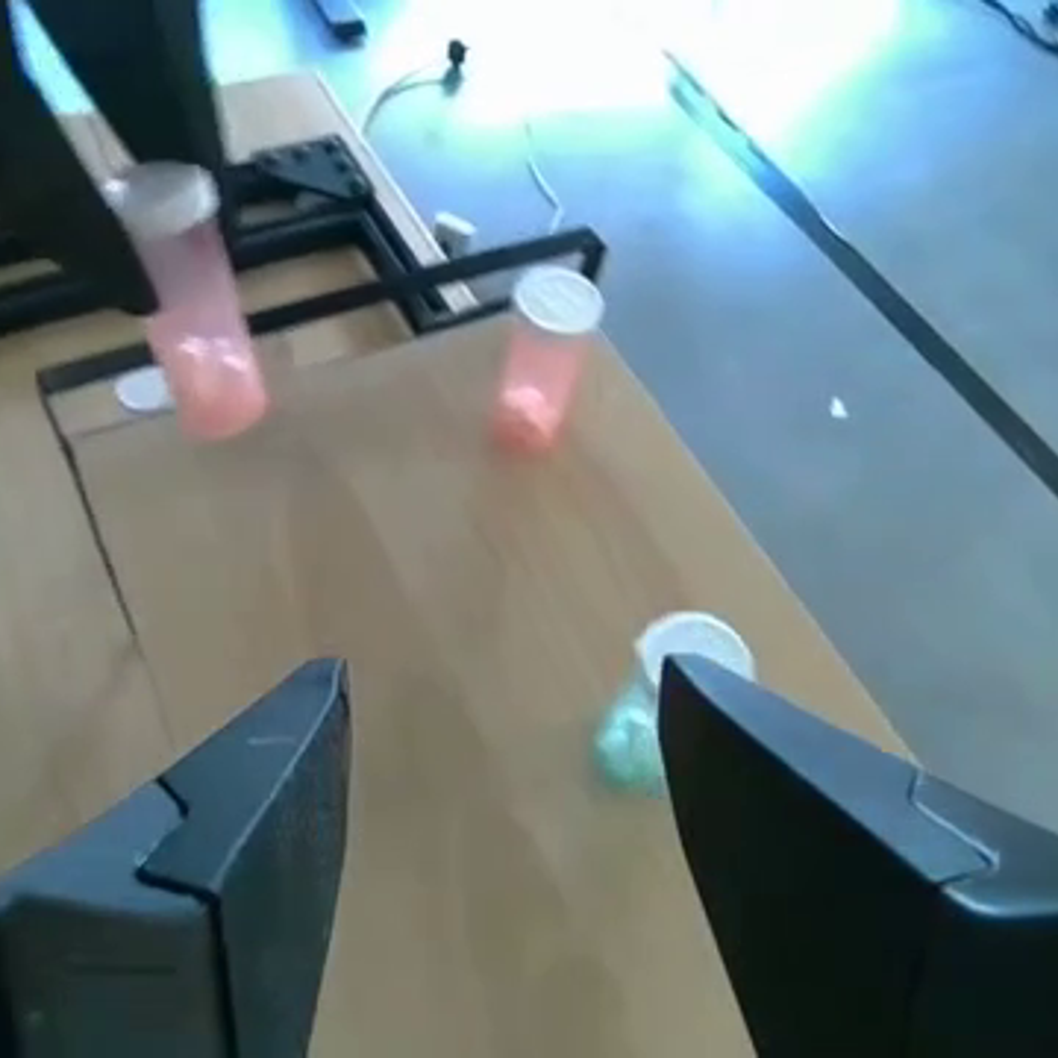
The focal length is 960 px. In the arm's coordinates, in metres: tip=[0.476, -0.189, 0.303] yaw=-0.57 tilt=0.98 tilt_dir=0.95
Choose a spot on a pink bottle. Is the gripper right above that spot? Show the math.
Pink bottle: pixel (166, 201)
Where the gripper would land: (426, 970)
Gap right in the picture ≈ -0.066 m
Gap up in the picture ≈ 0.130 m
Picture right, in the arm's axes = (cos(yaw), sin(yaw)) = (cos(-0.57), sin(-0.57)) = (0.842, -0.540)
Picture up, in the arm's axes = (-sin(yaw), cos(yaw)) = (0.540, 0.842)
Move = gap right × picture right + gap up × picture up = -0.066 × (0.842, -0.540) + 0.130 × (0.540, 0.842) = (0.015, 0.145) m
New position = tip + move = (0.476, -0.189) + (0.015, 0.145) = (0.491, -0.044) m
Length of the move = √(0.015² + 0.145²) = 0.146 m
Lined up (within 0.02 m)? 0.146 ≥ 0.02, so no
